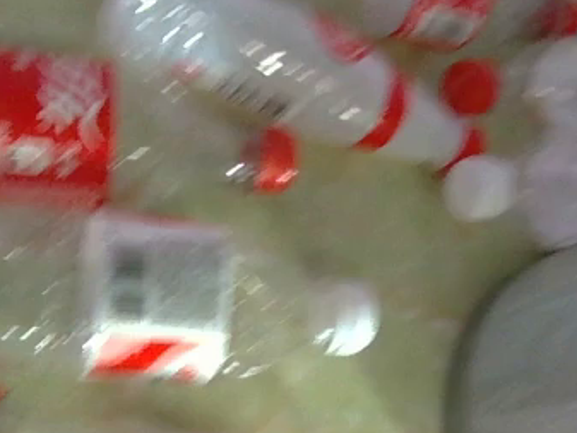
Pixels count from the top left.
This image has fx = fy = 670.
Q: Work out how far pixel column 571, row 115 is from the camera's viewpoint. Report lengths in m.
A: It's about 0.392 meters away.
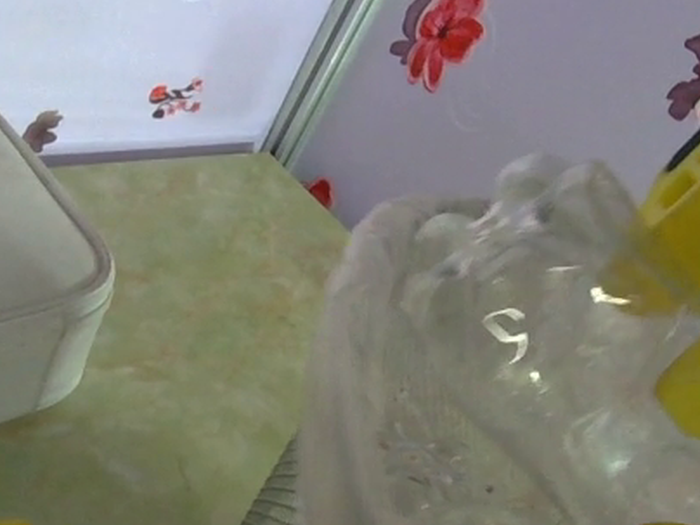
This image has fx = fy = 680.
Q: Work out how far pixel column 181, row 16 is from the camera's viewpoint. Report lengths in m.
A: It's about 0.607 meters away.
